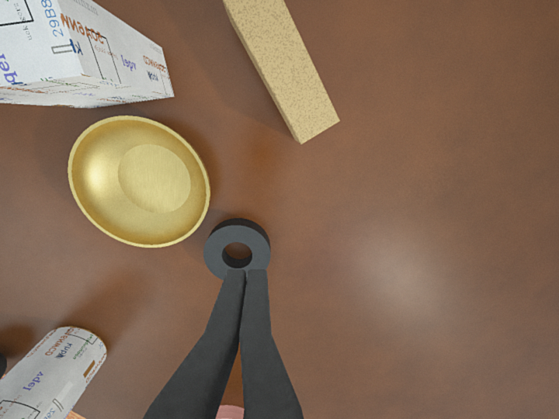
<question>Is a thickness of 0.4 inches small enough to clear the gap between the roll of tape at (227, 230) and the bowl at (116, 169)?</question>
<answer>yes</answer>
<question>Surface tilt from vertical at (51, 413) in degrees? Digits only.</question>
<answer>0</answer>
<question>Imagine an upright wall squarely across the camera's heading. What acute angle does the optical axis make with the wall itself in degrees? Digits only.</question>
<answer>21</answer>
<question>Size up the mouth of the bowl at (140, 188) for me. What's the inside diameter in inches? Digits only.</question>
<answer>4.4</answer>
